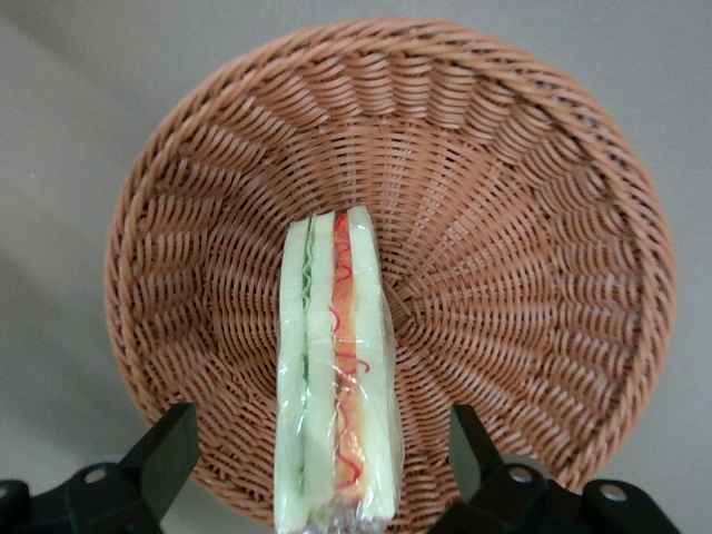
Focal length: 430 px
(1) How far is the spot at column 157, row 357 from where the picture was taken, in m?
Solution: ~0.252 m
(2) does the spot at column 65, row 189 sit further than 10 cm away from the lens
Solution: Yes
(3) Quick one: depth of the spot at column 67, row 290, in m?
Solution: ~0.288 m
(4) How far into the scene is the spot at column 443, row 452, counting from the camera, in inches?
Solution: ~11.2 in
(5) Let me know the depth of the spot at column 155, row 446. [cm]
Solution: ~11.9 cm
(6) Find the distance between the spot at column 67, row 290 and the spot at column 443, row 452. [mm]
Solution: ~274 mm
